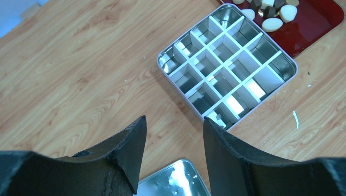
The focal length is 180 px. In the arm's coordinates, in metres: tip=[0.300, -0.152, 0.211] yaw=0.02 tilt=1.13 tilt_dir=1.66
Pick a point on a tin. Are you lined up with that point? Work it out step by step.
Tin: at (224, 65)
Spot straight below the gripper: (188, 133)
Error right in the picture ≈ 0.066 m
Error up in the picture ≈ 0.114 m
Picture right, in the arm's axes = (cos(yaw), sin(yaw)) = (cos(0.02), sin(0.02)) = (1.000, 0.020)
Picture up, in the arm's axes = (-sin(yaw), cos(yaw)) = (-0.020, 1.000)
Move = error right × picture right + error up × picture up = 0.066 × (1.000, 0.020) + 0.114 × (-0.020, 1.000) = (0.064, 0.115) m
Target = tip + move = (0.300, -0.152) + (0.064, 0.115) = (0.364, -0.037) m
Distance to move = √(0.064² + 0.115²) = 0.132 m
Lined up (within 0.02 m)? 0.132 ≥ 0.02, so no
